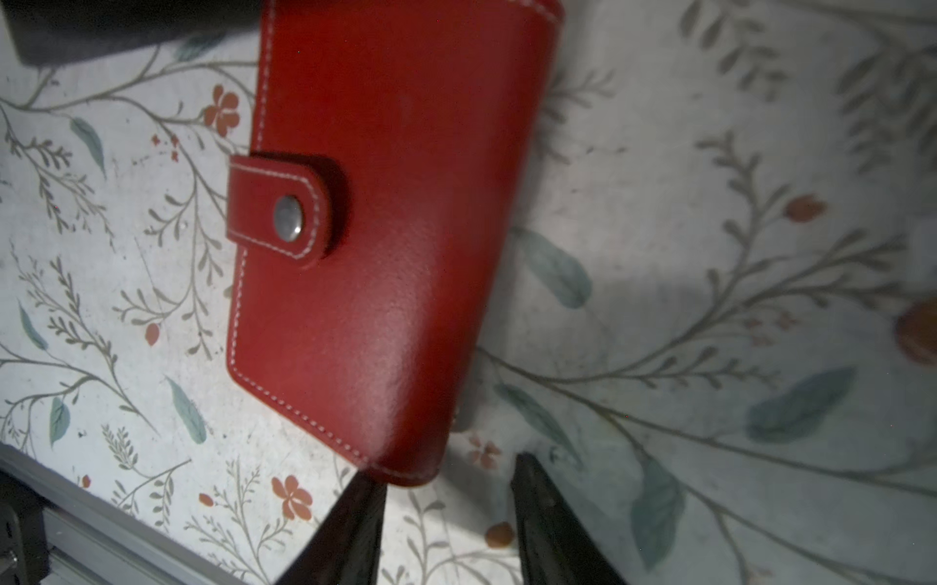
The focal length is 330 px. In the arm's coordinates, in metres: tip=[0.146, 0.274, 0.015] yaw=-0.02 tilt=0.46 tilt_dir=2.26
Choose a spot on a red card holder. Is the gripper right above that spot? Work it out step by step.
Red card holder: pixel (401, 88)
Spot straight below the gripper: (462, 462)
Error right in the image ≈ -0.008 m
Error up in the image ≈ 0.093 m
Image right, in the arm's axes = (cos(yaw), sin(yaw)) = (cos(-0.02), sin(-0.02)) = (1.000, -0.020)
Image up, in the arm's axes = (-sin(yaw), cos(yaw)) = (0.020, 1.000)
Move = error right × image right + error up × image up = -0.008 × (1.000, -0.020) + 0.093 × (0.020, 1.000) = (-0.006, 0.093) m
Goal = tip + move = (0.146, 0.274) + (-0.006, 0.093) = (0.140, 0.367) m
Distance to move = √((-0.006)² + 0.093²) = 0.093 m
Lined up (within 0.02 m)? 0.093 ≥ 0.02, so no
